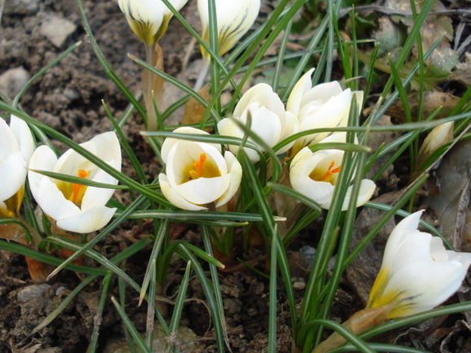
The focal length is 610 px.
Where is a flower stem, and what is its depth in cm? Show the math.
Location: (152, 85)
Opposite edges: (151, 129), (154, 44)
Span in the image = √((154 − 151)² + (129 − 44)²) = 85 px
True span ≈ 3.2 cm
Distance = focal length × true span / span in the image = 610 × 3.2 / 85 = 23.0 cm
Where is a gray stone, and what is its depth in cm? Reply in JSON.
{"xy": [158, 346], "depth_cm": 19.6}
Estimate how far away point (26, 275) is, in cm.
20.7
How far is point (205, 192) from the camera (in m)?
0.167
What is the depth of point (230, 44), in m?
0.216
